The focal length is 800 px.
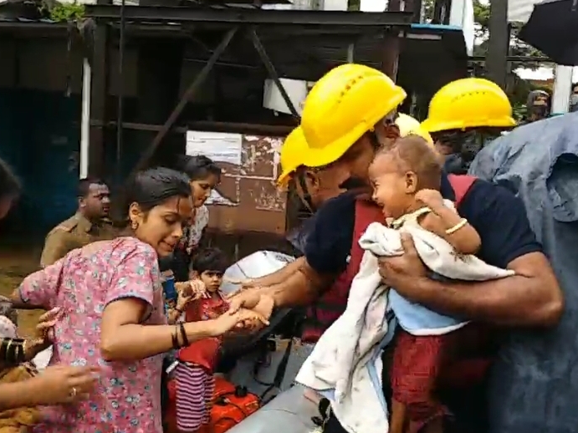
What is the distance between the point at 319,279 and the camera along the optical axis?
2.61m

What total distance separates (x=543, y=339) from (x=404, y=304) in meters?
0.38

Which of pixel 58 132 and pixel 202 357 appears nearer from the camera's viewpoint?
pixel 202 357

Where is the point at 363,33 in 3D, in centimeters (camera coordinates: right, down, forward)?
(61, -151, 669)

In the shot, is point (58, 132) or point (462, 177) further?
point (58, 132)

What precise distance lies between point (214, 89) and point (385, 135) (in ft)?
22.7

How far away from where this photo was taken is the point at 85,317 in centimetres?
244

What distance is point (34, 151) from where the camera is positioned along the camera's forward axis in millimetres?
11765

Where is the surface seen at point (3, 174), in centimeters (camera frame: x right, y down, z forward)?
(-77, -11, 215)

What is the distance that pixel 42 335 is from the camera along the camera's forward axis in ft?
8.80

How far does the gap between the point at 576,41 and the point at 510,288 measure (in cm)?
416

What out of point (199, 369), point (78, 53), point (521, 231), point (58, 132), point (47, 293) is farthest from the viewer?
point (58, 132)

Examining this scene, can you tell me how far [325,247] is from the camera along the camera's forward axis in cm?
251

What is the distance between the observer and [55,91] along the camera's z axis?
10600mm

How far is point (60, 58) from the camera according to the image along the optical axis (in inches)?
373

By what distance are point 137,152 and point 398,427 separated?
686 centimetres

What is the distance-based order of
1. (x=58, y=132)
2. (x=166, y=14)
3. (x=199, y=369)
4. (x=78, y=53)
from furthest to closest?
(x=58, y=132) → (x=78, y=53) → (x=166, y=14) → (x=199, y=369)

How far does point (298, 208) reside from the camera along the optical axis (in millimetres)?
7247

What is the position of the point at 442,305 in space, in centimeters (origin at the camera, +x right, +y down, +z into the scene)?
(38, 22, 201)

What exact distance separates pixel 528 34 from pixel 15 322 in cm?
409

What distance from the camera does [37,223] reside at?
38.5 feet

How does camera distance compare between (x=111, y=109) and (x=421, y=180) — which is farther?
(x=111, y=109)

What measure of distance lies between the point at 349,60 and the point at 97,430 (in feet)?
16.5
